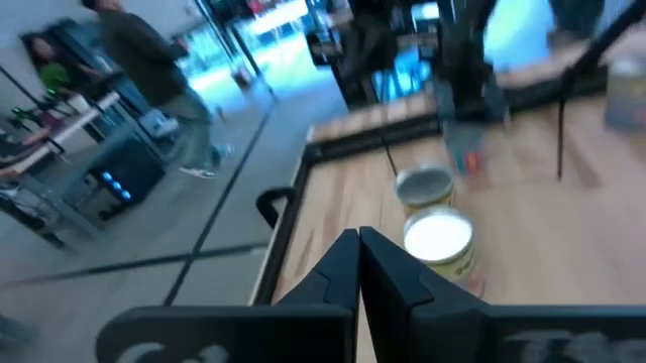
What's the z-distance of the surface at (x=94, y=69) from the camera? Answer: 3255 mm.
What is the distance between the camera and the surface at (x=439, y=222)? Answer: 325 mm.
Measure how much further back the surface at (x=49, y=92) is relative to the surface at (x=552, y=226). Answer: 2520 mm.
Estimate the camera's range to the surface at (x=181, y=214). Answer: 2493 mm.
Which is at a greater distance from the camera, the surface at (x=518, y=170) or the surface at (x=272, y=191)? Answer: The surface at (x=272, y=191).
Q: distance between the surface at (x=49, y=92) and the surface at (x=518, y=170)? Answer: 3764 mm.
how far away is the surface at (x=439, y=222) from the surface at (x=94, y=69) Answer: 4001 mm.
